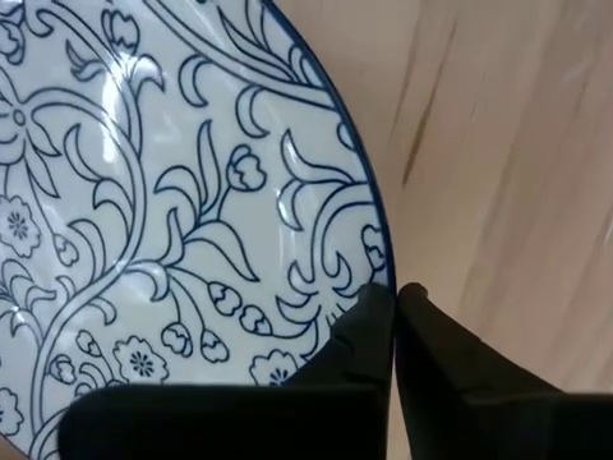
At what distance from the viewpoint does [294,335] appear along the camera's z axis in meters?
0.133

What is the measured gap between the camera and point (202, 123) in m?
0.126

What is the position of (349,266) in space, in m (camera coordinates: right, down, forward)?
(0.012, 0.010, 0.117)

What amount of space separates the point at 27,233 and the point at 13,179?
2.0 centimetres

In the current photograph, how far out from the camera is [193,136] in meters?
0.128

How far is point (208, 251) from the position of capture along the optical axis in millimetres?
139

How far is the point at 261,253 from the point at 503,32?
0.367 feet

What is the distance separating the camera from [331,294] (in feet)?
0.403

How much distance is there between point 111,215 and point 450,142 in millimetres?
123

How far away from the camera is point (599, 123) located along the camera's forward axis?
141 millimetres

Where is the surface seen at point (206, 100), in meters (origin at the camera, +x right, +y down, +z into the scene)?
(-0.029, -0.037, 0.122)

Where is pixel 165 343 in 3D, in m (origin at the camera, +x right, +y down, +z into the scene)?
(-0.050, 0.040, 0.151)

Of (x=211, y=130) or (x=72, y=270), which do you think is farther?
(x=72, y=270)

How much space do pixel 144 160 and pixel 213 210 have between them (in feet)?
0.092

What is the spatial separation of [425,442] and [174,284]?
102mm

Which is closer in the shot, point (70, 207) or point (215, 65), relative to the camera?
point (215, 65)

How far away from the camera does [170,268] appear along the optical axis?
0.477 feet

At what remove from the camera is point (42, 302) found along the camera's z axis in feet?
0.533

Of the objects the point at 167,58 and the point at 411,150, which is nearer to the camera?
the point at 167,58

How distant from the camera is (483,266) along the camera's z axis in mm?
161

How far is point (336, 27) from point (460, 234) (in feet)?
0.293
